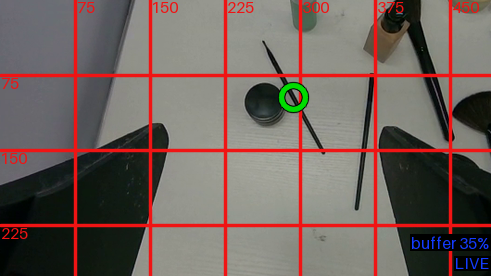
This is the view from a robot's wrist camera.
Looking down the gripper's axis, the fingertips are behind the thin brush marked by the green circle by 0.19 meters.
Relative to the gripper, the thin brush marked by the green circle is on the right.
